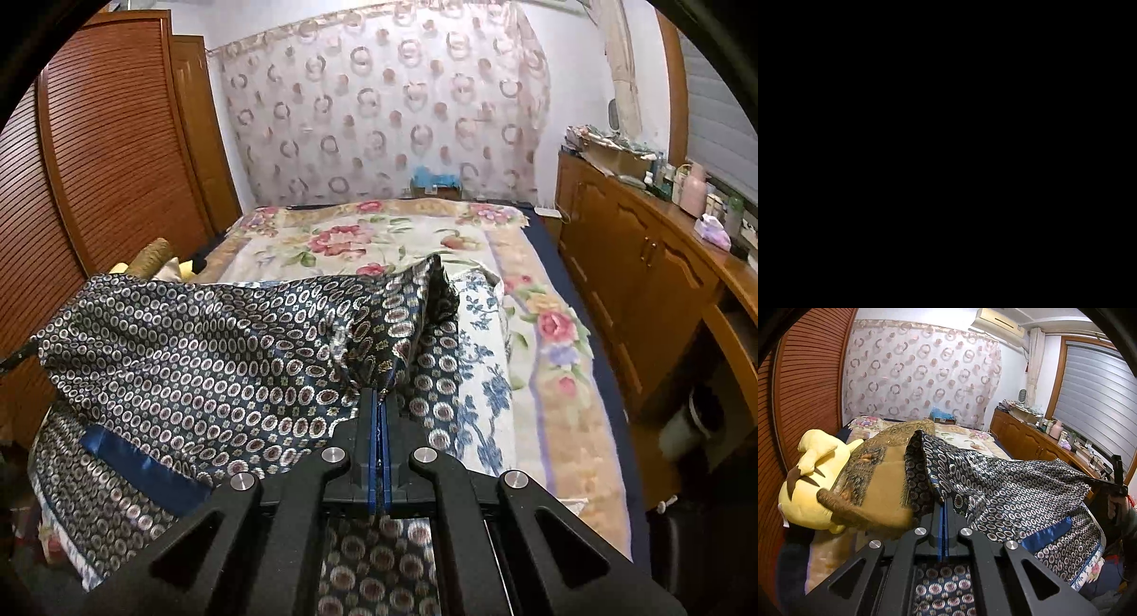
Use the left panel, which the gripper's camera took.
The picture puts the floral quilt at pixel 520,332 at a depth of 0.6 m.
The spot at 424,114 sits 1.5 m from the camera.
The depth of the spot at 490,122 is 1.4 m.
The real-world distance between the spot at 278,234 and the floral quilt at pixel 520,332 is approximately 1.1 m.
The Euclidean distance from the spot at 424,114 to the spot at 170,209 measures 1.5 m.
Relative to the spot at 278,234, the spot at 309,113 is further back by 0.4 m.
